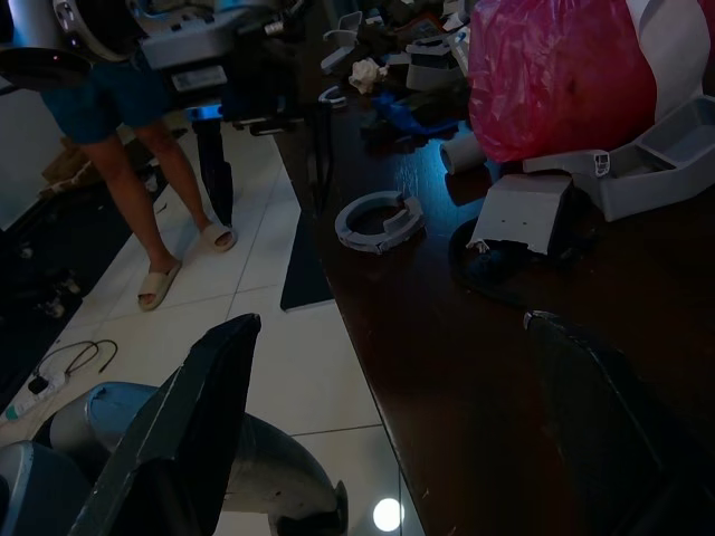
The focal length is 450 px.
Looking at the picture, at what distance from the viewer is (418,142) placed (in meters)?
0.481

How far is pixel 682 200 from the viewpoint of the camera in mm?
281

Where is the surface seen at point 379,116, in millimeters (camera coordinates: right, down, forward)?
(27, -171, 528)

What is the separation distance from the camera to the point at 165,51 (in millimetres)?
259

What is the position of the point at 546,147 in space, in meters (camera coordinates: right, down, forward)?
(0.138, -0.083, 0.323)

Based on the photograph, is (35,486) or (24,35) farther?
(35,486)

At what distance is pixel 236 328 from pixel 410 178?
1.155 ft

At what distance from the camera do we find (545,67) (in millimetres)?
306

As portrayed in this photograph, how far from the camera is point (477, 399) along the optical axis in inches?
9.02

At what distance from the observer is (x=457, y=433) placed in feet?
0.719

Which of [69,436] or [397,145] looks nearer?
[69,436]

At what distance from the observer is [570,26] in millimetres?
301

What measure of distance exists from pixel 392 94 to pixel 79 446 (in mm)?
514

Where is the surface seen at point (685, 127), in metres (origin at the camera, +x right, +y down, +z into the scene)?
(0.226, -0.092, 0.305)

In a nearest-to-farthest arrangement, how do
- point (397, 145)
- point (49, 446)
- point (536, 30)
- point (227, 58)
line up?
point (227, 58), point (536, 30), point (49, 446), point (397, 145)

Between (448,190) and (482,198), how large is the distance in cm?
3.5

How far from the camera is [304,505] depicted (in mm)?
575

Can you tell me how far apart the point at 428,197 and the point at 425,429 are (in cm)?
21.9

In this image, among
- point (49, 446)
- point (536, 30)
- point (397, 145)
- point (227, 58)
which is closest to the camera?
point (227, 58)

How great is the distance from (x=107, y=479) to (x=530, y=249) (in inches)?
10.39

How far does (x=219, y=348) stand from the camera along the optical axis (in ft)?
0.286

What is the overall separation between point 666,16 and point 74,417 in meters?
0.562
